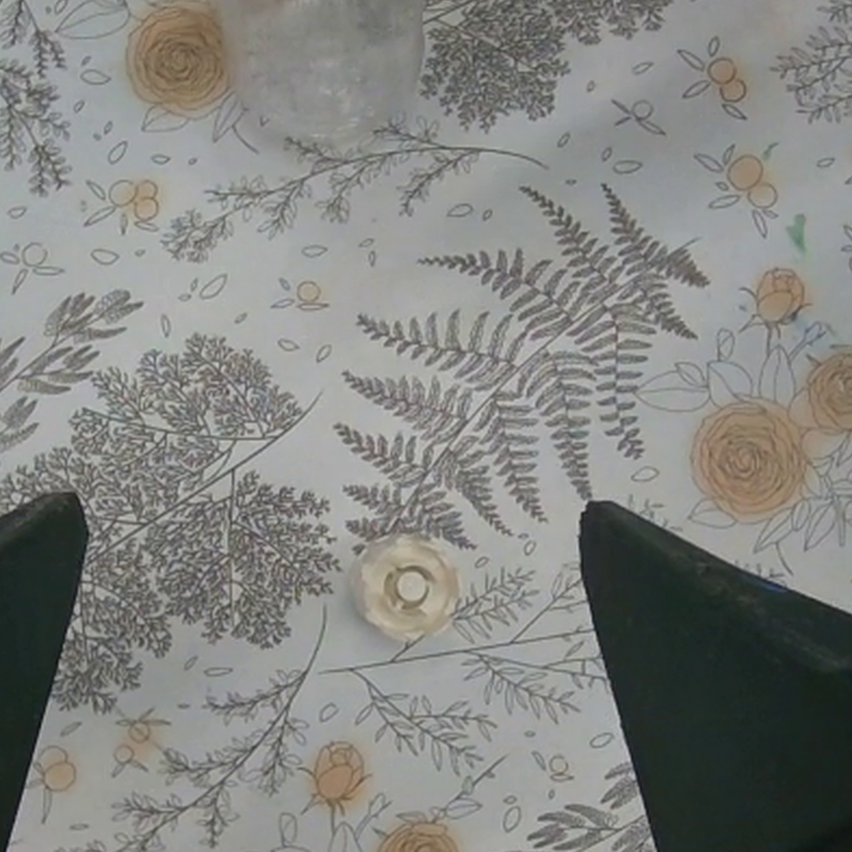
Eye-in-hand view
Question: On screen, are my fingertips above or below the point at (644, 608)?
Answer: Above.

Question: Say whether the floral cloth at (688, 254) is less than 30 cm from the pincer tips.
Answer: Yes.

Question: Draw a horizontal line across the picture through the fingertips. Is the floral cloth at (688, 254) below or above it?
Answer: Above.

